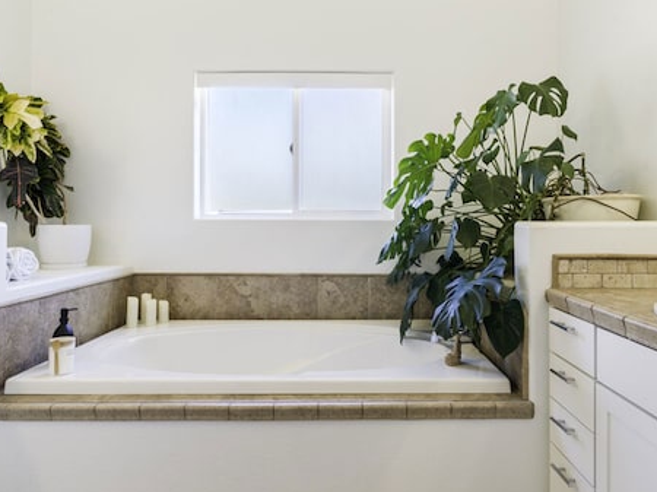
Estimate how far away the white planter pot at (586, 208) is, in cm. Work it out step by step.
Endpoints: (543, 208), (641, 207)
Actual size ≈ 35.0 cm
Apparent size = sqrt((641 - 543)^2 + (208 - 207)^2) = 98 px
Focal length ≈ 520 px
Distance = focal length * actual size / apparent size = 520 * 35.0 / 98 = 185.7 cm
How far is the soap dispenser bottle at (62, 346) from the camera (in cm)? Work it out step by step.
Endpoints: (62, 307), (62, 375)
Actual size ≈ 22.5 cm
Apparent size = 375 - 307 = 68 px
Distance = focal length * actual size / apparent size = 520 * 22.5 / 68 = 172.1 cm
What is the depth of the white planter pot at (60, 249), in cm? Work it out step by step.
Endpoints: (36, 246), (91, 246)
Actual size ≈ 25.6 cm
Apparent size = 91 - 36 = 55 px
Distance = focal length * actual size / apparent size = 520 * 25.6 / 55 = 242.0 cm
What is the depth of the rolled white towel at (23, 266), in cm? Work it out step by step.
Endpoints: (18, 246), (18, 281)
Actual size ≈ 13.0 cm
Apparent size = 281 - 246 = 35 px
Distance = focal length * actual size / apparent size = 520 * 13.0 / 35 = 193.1 cm
